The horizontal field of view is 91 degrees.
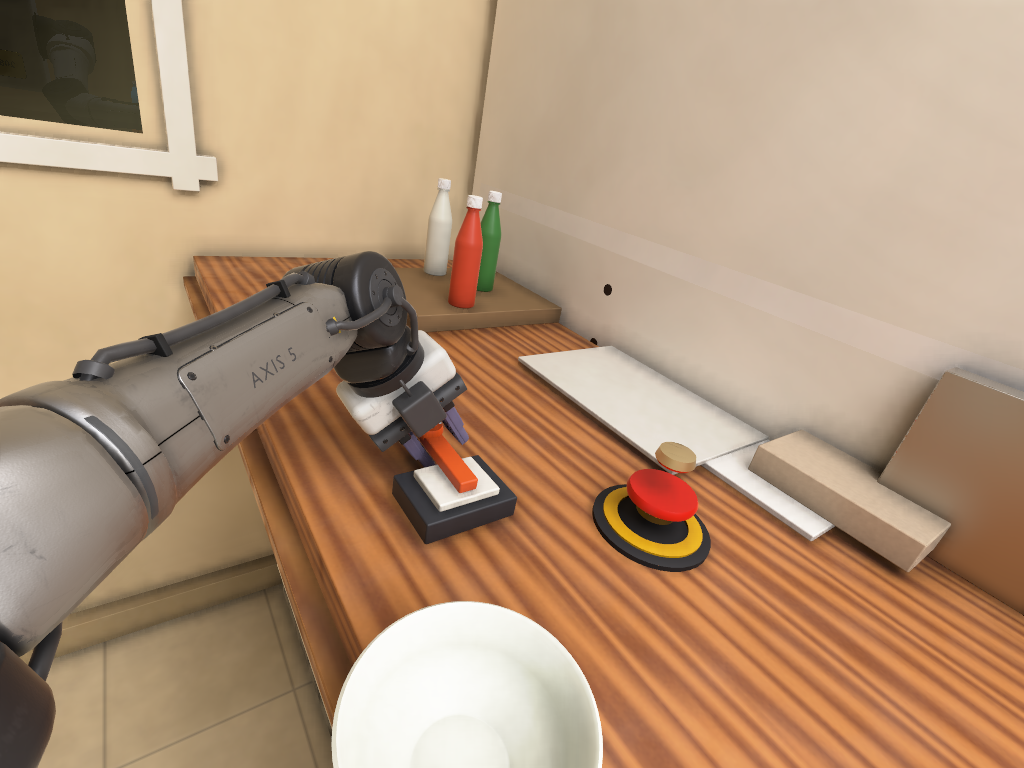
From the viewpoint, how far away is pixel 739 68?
63.4 cm

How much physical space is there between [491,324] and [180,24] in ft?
2.199

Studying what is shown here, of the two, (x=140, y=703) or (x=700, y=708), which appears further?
(x=140, y=703)

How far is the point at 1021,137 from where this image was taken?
0.444 m

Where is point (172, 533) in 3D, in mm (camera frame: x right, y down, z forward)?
(-800, 352, 1186)

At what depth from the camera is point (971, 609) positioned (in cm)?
45.6

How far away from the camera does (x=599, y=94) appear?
0.822 m

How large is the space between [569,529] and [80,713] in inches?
48.60

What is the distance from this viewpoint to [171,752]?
1006 mm

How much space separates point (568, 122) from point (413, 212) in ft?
1.409

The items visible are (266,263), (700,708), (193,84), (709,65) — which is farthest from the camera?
(266,263)

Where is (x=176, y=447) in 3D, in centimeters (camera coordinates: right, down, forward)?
(-14.5, 2.8, 21.8)

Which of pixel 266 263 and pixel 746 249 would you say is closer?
pixel 746 249

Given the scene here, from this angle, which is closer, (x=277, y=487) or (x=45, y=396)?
(x=45, y=396)

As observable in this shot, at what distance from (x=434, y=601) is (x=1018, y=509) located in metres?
0.522

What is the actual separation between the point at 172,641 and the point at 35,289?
850 millimetres

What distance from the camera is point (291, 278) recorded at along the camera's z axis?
31.8cm

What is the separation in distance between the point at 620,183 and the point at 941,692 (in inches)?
28.26

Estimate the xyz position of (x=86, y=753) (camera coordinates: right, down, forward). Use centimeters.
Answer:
(-82.9, 72.0, 98.1)

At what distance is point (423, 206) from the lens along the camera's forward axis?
116.5 cm

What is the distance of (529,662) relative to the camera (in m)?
0.298

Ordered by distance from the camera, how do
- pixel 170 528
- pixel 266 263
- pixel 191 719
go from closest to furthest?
pixel 266 263 < pixel 191 719 < pixel 170 528

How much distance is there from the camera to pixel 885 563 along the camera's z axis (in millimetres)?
493
